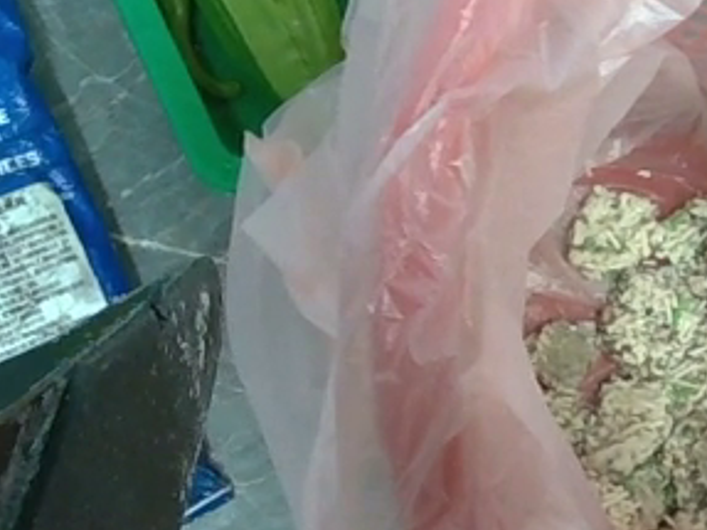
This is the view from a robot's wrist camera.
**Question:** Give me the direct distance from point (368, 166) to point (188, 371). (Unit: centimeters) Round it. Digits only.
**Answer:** 4

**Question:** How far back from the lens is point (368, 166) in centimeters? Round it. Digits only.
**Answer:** 15

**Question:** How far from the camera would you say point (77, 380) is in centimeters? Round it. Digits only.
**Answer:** 10

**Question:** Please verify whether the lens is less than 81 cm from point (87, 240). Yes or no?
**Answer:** yes

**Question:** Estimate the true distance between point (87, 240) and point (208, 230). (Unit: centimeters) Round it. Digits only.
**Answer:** 5

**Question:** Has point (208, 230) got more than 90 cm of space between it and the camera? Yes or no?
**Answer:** no

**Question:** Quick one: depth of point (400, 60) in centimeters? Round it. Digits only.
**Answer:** 16

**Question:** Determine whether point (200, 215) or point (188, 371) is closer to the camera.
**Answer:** point (188, 371)

